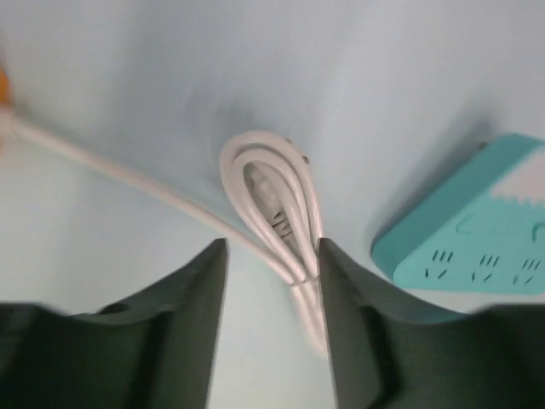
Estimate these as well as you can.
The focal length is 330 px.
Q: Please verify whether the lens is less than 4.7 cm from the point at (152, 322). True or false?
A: false
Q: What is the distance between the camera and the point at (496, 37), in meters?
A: 0.240 m
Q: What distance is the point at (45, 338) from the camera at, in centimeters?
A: 3.7 cm
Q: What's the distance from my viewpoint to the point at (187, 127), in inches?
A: 8.1 in
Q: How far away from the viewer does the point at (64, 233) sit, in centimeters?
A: 20.1 cm
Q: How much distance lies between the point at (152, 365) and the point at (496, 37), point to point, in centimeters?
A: 29.9 cm
